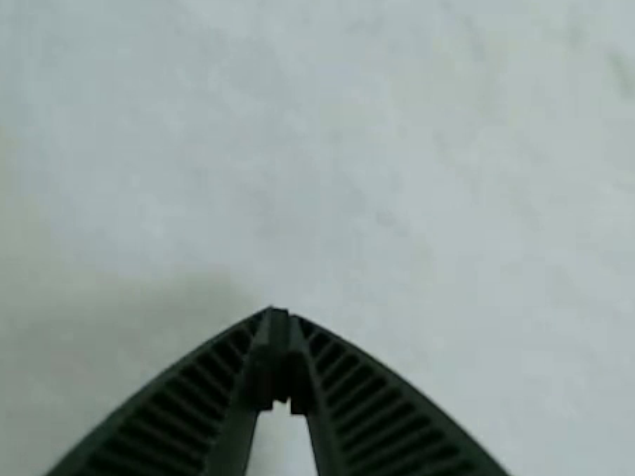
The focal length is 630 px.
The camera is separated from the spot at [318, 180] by 6 in.
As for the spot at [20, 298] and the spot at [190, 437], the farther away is the spot at [20, 298].
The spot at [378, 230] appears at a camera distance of 6 in.
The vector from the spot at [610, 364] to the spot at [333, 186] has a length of 3 in.
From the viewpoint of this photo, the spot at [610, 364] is 5 in away.
